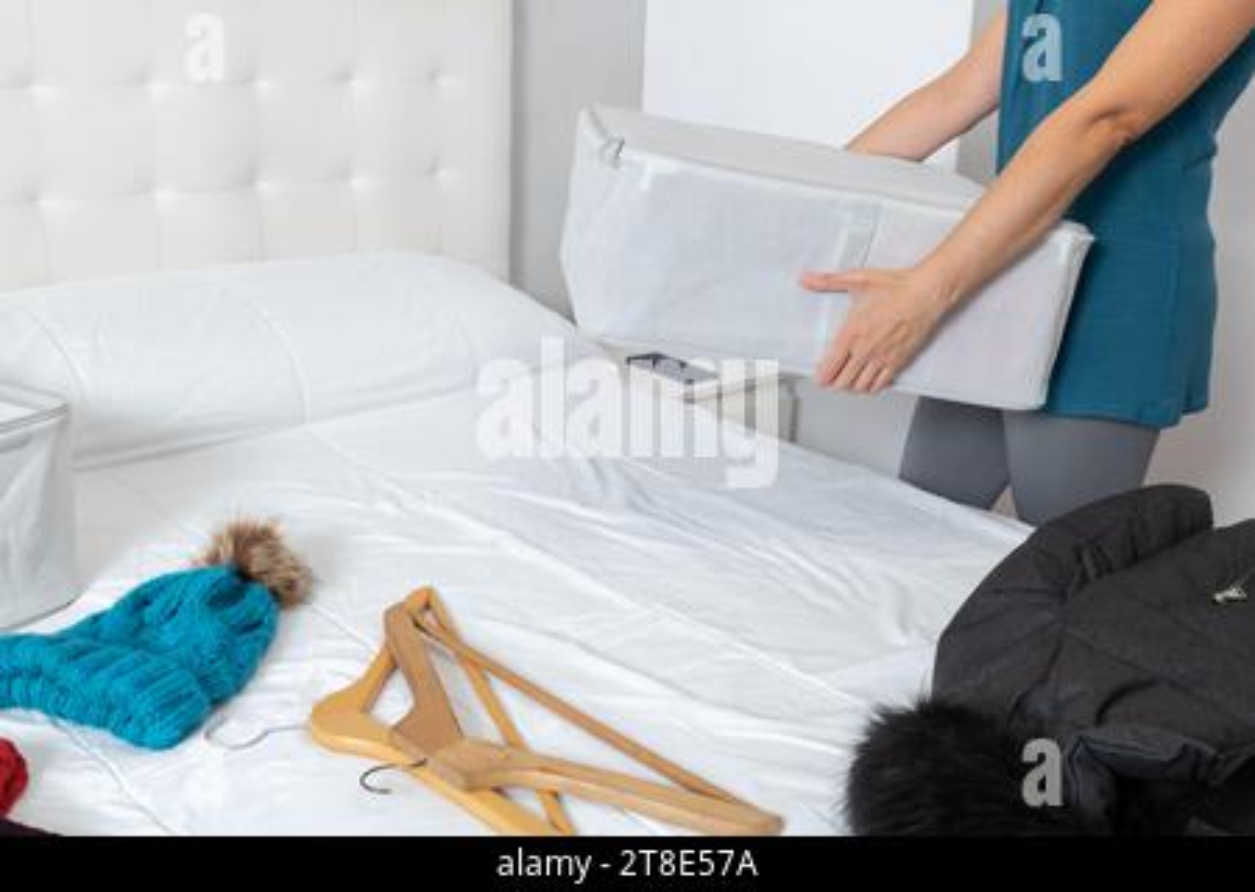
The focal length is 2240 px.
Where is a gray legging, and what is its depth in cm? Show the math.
Pixel: (1024, 458)
Edges: (907, 450), (1147, 466)
Size in the image = √((1147 − 907)² + (466 − 450)²) = 241 px
True size ≈ 26.0 cm
Distance = focal length × true size ÷ size in the image = 2240 × 26.0 ÷ 241 = 241.7 cm
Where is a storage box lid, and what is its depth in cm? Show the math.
Pixel: (787, 163)
Edges: (587, 118), (1089, 235)
Size in the image = √((1089 − 587)² + (235 − 118)²) = 515 px
True size ≈ 54.8 cm
Distance = focal length × true size ÷ size in the image = 2240 × 54.8 ÷ 515 = 238.4 cm
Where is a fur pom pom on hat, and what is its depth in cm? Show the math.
Pixel: (260, 561)
Edges: (218, 533), (310, 589)
Size in the image = √((310 − 218)² + (589 − 533)²) = 108 px
True size ≈ 11.0 cm
Distance = focal length × true size ÷ size in the image = 2240 × 11.0 ÷ 108 = 228.1 cm
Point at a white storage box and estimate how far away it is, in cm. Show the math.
Pixel: (771, 227)
Edges: (570, 199), (1066, 321)
Size in the image = √((1066 − 570)² + (321 − 199)²) = 511 px
True size ≈ 53.4 cm
Distance = focal length × true size ÷ size in the image = 2240 × 53.4 ÷ 511 = 234.1 cm
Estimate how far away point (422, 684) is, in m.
2.08
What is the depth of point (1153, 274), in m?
2.32
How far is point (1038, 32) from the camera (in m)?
2.35
